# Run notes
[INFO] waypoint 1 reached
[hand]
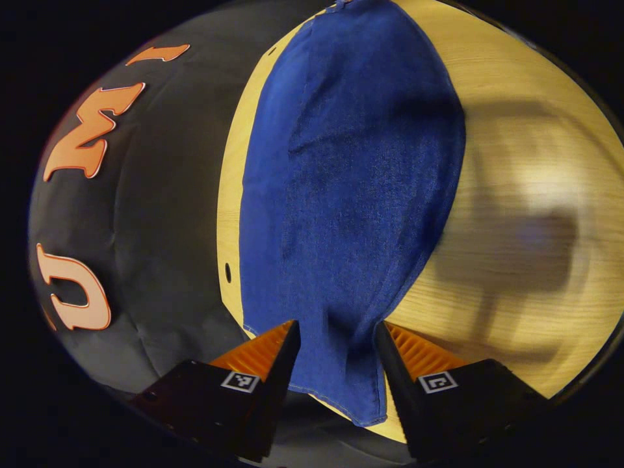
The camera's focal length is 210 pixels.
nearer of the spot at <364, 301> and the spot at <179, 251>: the spot at <364, 301>
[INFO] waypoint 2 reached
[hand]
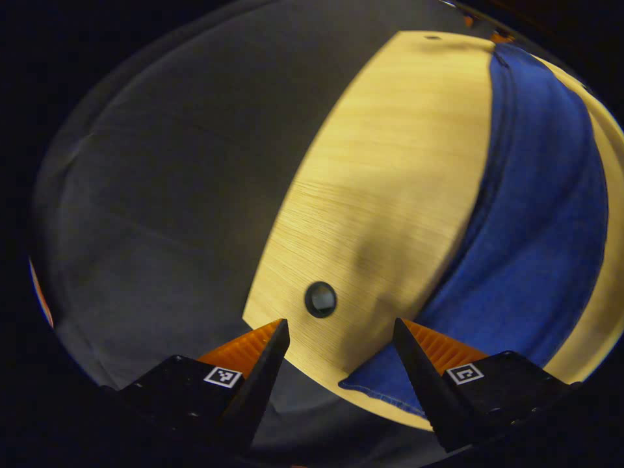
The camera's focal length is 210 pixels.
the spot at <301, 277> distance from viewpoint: 23.9 centimetres
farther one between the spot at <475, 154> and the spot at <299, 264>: the spot at <299, 264>
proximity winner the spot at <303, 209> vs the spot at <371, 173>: the spot at <371, 173>
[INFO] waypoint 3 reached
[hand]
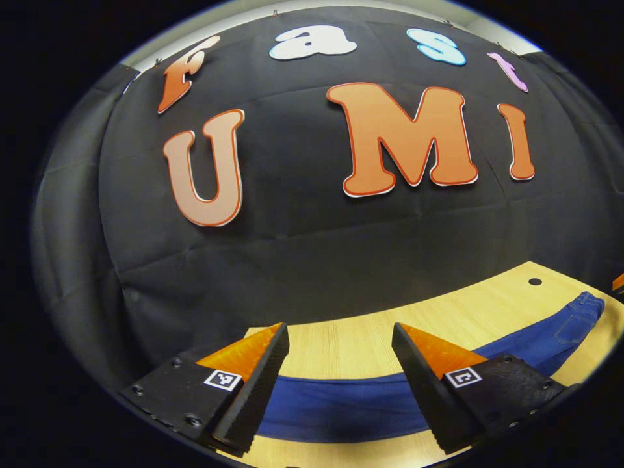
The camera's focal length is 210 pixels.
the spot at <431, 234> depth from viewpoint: 23.3 centimetres
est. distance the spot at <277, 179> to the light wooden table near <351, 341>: 25.1 centimetres
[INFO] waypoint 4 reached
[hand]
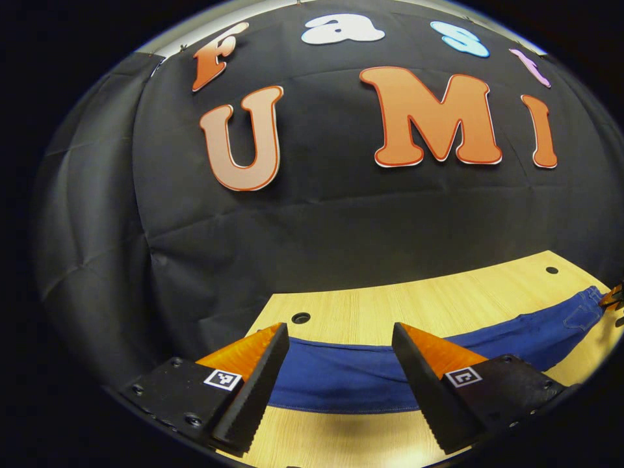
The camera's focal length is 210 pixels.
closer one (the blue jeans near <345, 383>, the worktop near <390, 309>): the blue jeans
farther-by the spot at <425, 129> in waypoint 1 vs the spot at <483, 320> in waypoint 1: 2.4 centimetres
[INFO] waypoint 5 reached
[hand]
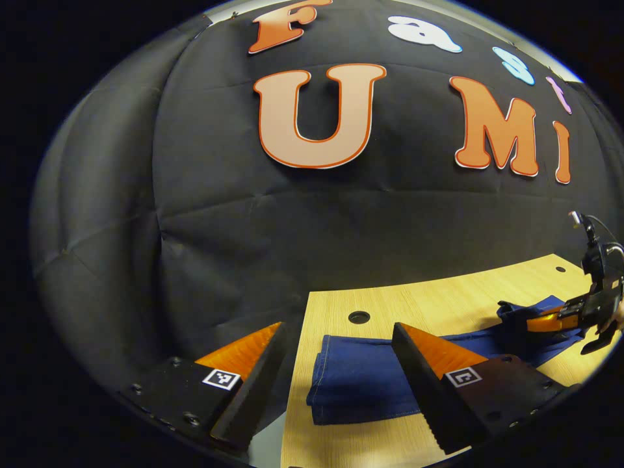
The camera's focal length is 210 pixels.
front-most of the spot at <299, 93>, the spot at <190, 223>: the spot at <299, 93>
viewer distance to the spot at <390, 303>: 26.3 centimetres
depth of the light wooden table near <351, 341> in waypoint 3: 24.4 centimetres
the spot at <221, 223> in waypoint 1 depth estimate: 58.3 centimetres
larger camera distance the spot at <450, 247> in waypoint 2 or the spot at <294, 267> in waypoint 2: the spot at <294, 267> in waypoint 2
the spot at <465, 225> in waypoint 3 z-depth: 22.5 centimetres
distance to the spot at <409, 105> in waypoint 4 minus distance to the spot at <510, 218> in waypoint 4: -3.3 centimetres
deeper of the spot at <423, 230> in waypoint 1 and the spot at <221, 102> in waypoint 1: the spot at <221, 102> in waypoint 1
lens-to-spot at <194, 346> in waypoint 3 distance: 30.2 centimetres
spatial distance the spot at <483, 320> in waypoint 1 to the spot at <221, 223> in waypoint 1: 63.3 centimetres
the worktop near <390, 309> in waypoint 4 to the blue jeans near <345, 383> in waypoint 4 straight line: 13.5 centimetres
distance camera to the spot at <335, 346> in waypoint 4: 20.9 centimetres
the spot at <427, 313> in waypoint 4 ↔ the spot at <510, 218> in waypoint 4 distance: 21.2 centimetres
